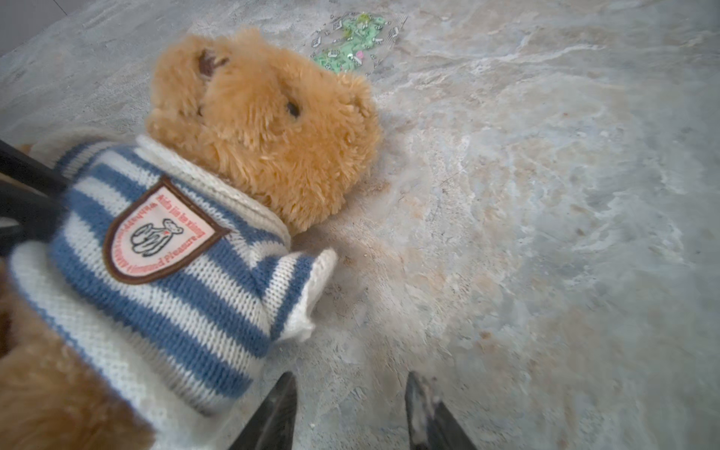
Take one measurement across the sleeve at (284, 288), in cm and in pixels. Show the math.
Actual size ≈ 2.2 cm
Edges: (267, 282), (317, 299)
Apparent size = √((317 − 267)² + (299 − 282)²) = 53 px
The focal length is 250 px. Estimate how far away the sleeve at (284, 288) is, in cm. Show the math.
Distance = focal length × actual size / apparent size = 250 × 2.2 / 53 = 10.4 cm
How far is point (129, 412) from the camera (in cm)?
8.0
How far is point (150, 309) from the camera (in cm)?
8.8
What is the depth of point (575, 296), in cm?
15.2
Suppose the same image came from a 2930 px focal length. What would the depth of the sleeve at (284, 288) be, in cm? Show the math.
Distance = focal length × actual size / apparent size = 2930 × 2.2 / 53 = 121.6 cm
